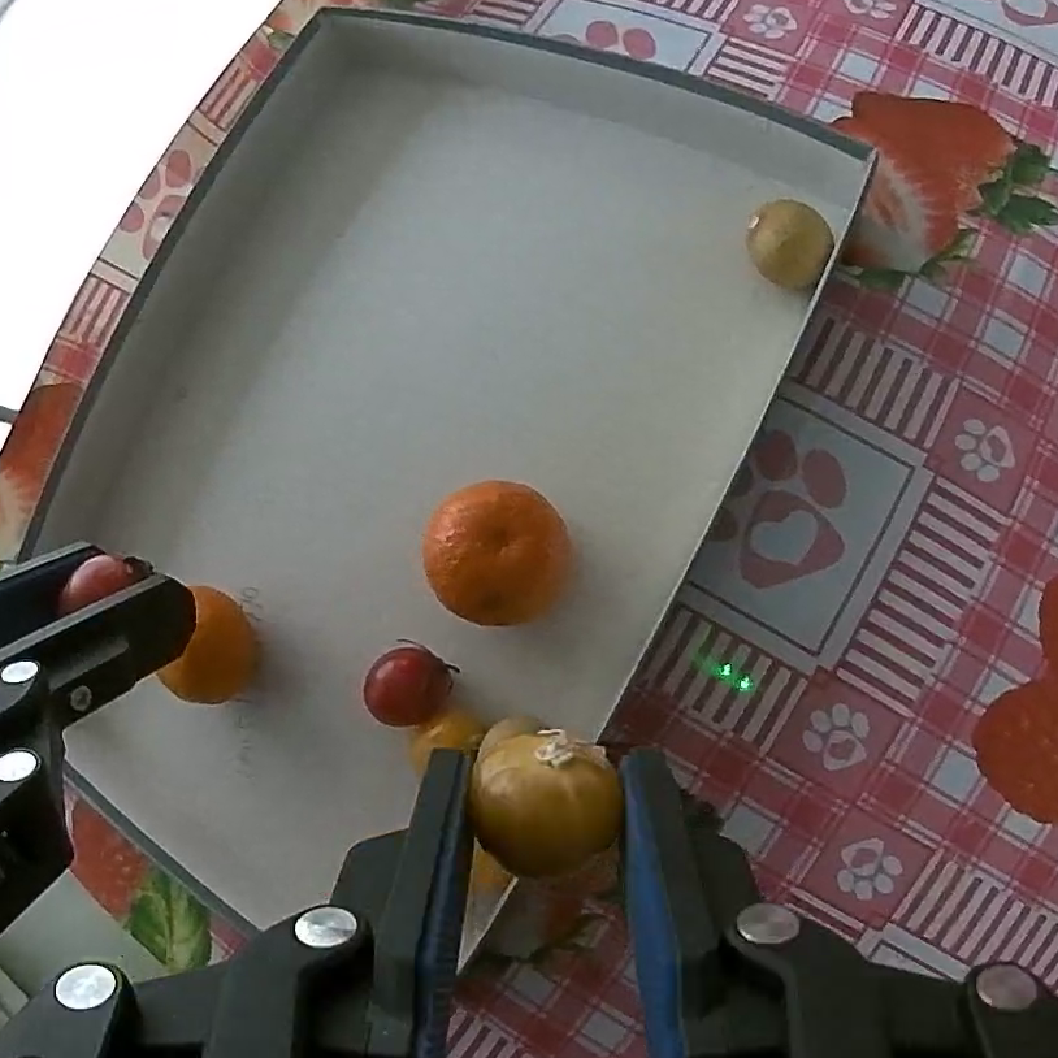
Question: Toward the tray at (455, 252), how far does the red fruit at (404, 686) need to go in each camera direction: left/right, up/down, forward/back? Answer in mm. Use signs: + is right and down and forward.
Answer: [10, -145, 32]

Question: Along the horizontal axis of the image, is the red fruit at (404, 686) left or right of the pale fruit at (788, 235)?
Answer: left

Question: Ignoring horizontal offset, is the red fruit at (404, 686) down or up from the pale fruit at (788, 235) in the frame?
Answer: down

